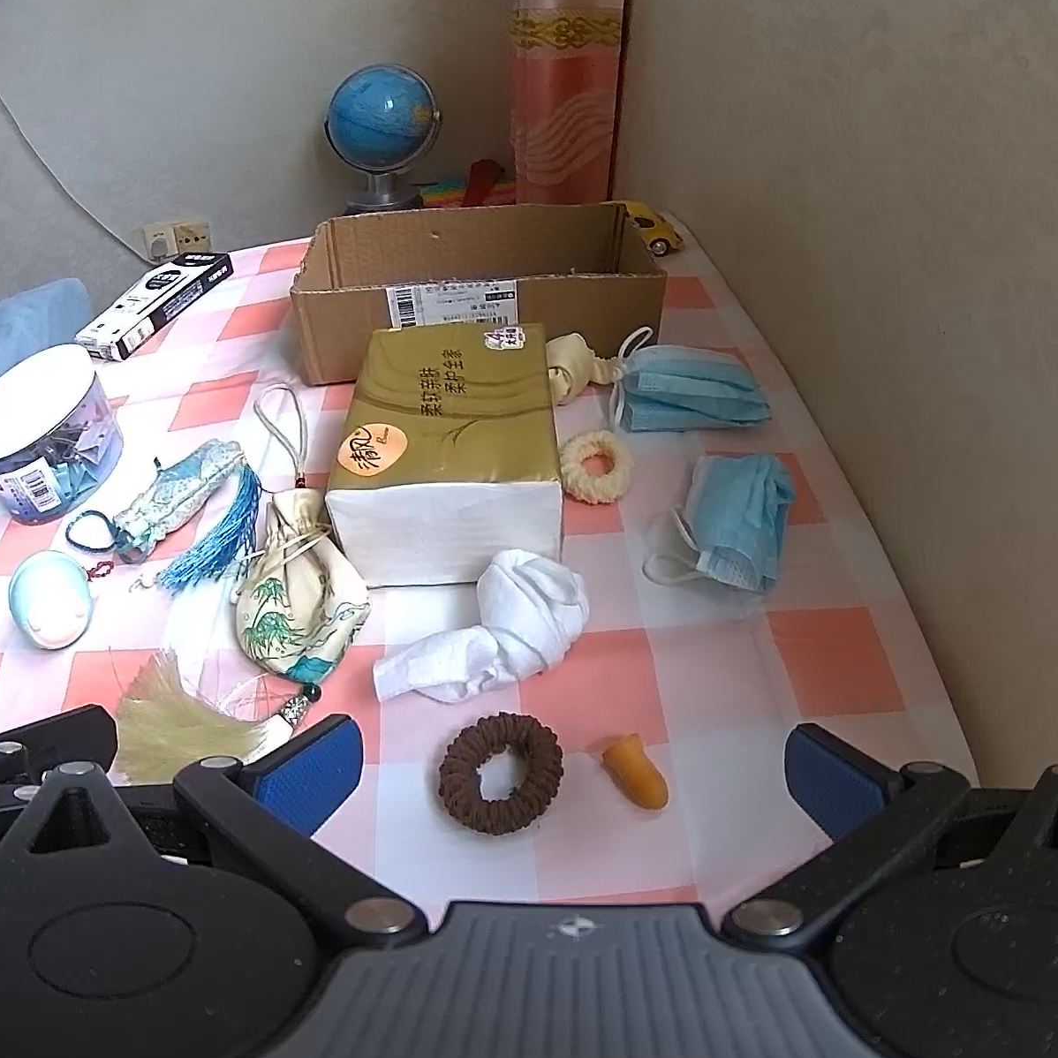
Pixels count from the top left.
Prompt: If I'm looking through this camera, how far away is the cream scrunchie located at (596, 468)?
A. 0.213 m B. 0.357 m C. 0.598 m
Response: B

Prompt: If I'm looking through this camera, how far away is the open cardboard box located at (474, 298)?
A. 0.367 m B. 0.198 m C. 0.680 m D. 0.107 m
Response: A

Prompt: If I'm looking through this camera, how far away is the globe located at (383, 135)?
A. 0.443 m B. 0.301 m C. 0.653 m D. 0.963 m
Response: D

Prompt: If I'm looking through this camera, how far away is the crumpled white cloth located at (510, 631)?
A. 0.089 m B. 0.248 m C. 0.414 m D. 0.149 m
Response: B

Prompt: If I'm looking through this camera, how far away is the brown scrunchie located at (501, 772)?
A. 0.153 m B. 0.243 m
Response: B

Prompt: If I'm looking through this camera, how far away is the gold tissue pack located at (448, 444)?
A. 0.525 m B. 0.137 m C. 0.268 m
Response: C

